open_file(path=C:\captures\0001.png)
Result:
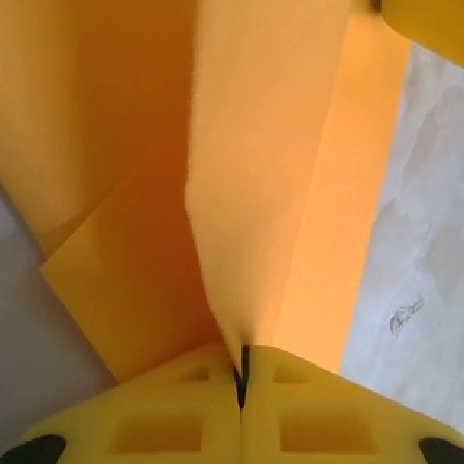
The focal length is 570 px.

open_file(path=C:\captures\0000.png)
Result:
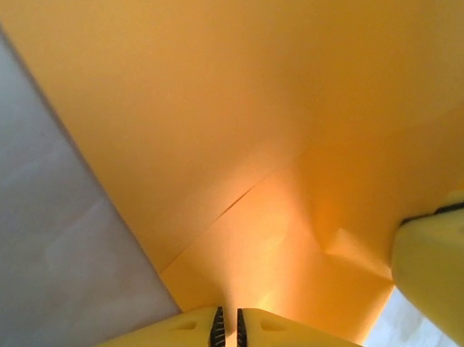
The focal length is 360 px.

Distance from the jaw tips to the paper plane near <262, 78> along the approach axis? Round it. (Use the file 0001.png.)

0.02 metres

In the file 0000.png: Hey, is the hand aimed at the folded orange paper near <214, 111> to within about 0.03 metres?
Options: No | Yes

No

